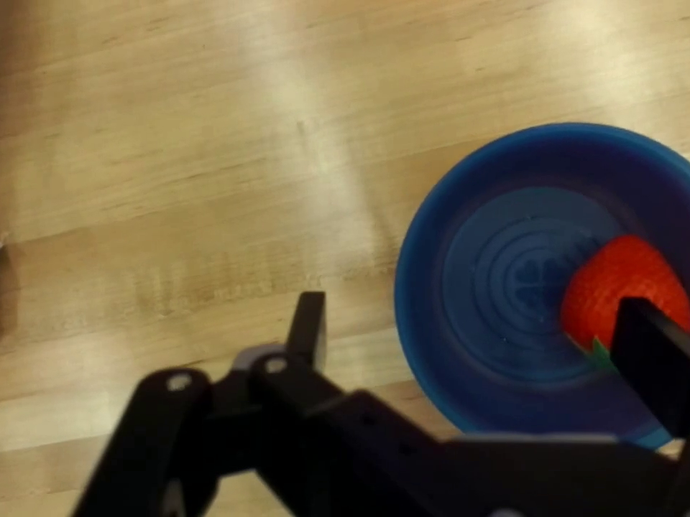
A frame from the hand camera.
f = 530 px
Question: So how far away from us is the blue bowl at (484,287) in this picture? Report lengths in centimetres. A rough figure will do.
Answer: 22

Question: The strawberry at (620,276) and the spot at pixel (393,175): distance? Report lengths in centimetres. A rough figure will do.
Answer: 11

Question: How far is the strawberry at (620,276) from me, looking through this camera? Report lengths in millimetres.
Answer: 180

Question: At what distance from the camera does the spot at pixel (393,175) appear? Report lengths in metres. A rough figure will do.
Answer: 0.24

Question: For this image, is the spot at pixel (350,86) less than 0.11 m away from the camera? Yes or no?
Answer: no

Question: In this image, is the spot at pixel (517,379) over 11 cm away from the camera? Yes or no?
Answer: yes

